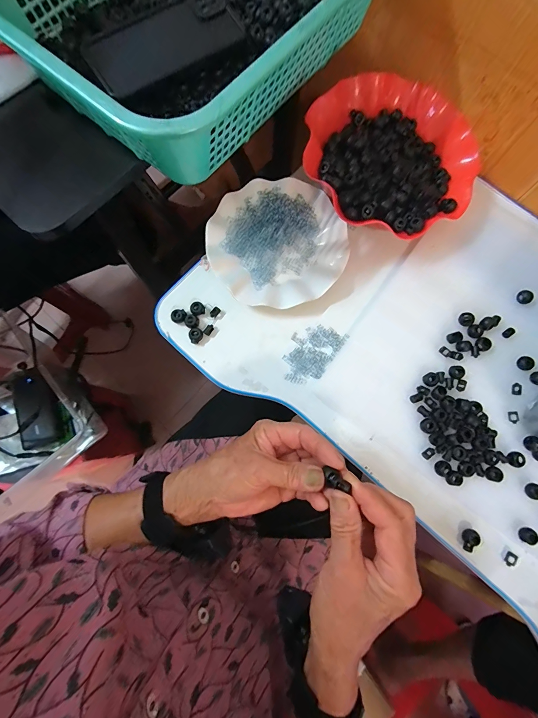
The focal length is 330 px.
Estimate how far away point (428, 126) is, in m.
0.41
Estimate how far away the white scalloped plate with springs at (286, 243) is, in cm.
43.5
